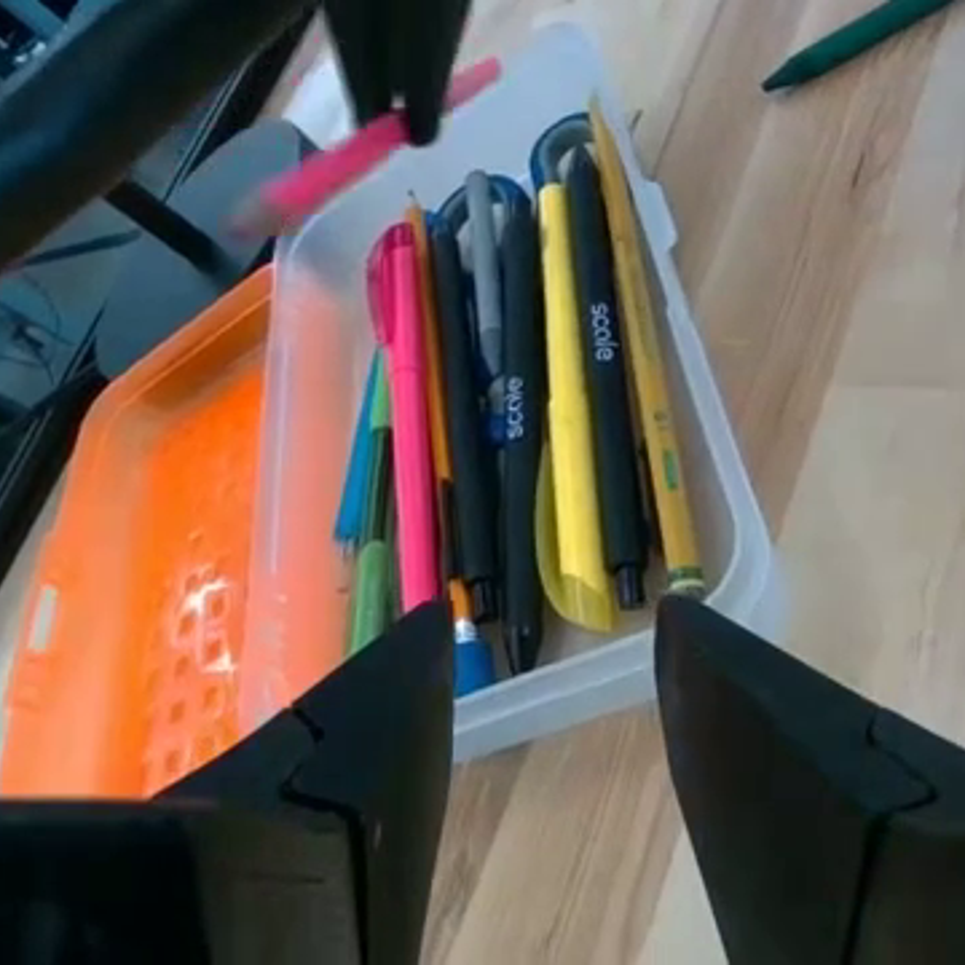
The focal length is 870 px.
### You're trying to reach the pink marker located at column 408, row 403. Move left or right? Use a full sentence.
With respect to the fingers, the pink marker located at column 408, row 403 is located on the left.

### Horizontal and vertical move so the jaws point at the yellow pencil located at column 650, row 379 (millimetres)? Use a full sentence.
Before approaching the yellow pencil located at column 650, row 379, the arm must first move 31 millimeters right and 8 millimeters up.

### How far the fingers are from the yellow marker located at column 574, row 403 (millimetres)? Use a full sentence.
Right now, the yellow marker located at column 574, row 403 is 121 millimeters from the gripper tips.

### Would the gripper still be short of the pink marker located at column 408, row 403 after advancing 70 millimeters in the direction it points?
Yes.

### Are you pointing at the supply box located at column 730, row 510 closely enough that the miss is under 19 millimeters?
No.

